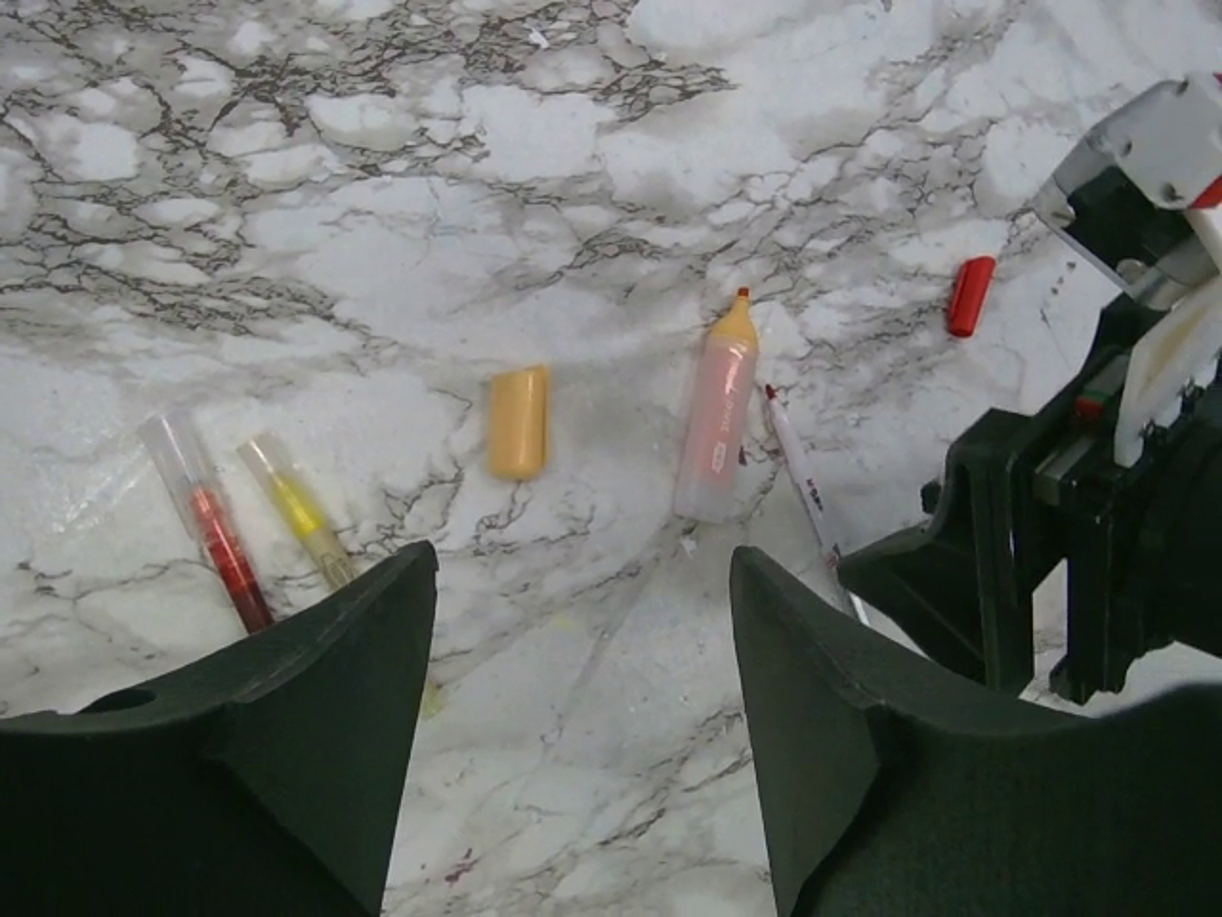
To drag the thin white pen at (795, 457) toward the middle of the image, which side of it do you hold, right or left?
left
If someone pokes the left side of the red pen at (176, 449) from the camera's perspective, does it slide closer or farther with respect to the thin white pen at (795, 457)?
closer
